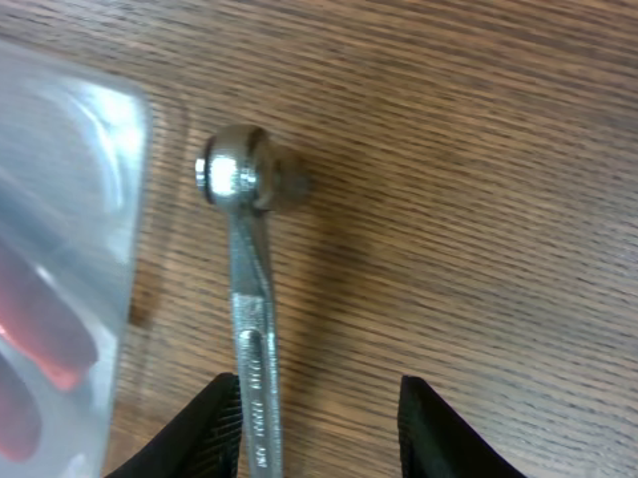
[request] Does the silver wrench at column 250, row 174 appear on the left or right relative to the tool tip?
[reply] left
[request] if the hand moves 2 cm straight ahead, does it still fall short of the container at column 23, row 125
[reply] yes
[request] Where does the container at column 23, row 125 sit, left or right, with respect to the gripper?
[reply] left
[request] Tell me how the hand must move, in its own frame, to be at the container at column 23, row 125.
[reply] 8.2 cm left, 5.0 cm up, 4.8 cm forward
